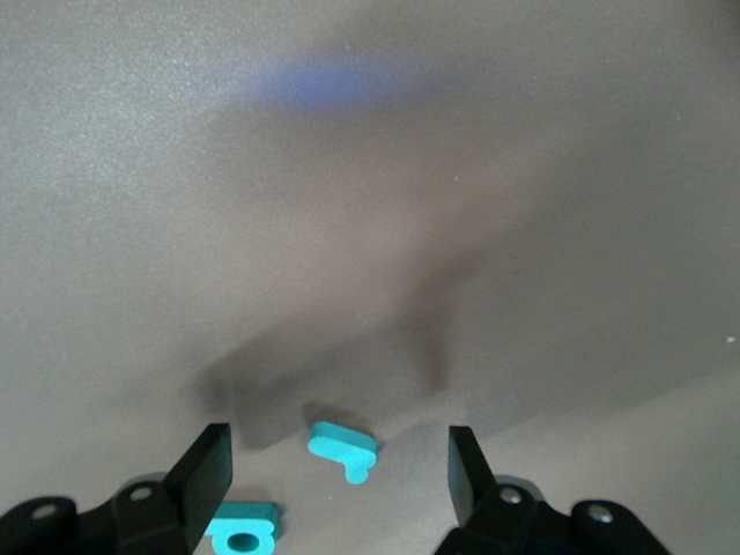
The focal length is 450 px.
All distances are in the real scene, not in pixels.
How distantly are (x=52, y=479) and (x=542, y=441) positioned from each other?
18.2 centimetres

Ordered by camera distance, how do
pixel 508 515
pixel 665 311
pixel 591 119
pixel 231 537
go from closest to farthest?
1. pixel 508 515
2. pixel 591 119
3. pixel 665 311
4. pixel 231 537

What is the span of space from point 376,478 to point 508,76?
14.5cm

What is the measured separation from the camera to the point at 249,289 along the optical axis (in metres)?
0.140

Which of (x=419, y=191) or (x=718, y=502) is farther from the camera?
(x=718, y=502)

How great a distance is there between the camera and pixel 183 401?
0.154 metres

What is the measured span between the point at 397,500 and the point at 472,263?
10.0 centimetres

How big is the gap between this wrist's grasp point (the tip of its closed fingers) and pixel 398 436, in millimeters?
20

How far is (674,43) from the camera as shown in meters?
0.122

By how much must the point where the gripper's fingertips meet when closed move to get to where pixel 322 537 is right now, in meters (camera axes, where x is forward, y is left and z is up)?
(0.016, 0.010, -0.045)

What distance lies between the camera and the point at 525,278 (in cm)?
14.4

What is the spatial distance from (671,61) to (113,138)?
0.156m

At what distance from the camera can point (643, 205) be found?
0.137m

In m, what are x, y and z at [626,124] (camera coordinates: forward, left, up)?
(0.128, -0.073, 0.045)

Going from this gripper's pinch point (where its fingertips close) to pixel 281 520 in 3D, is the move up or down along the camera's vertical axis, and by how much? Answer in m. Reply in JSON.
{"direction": "down", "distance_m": 0.036}

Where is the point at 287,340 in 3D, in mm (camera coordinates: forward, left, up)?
(147, 28, -20)

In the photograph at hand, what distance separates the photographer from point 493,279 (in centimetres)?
14.3

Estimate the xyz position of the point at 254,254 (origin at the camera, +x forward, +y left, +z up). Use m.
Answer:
(0.137, 0.036, 0.007)

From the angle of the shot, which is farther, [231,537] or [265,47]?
[231,537]

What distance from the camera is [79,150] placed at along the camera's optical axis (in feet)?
0.406

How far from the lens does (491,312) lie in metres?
0.148

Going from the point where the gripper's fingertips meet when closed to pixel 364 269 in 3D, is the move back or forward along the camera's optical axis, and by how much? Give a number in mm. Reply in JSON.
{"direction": "back", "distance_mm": 24}

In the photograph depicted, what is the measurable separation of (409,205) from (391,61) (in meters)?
0.039

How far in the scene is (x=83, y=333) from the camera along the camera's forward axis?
5.63 inches

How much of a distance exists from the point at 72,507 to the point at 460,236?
124 millimetres

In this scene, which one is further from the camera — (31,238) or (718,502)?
(718,502)

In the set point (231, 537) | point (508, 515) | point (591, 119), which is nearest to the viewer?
point (508, 515)
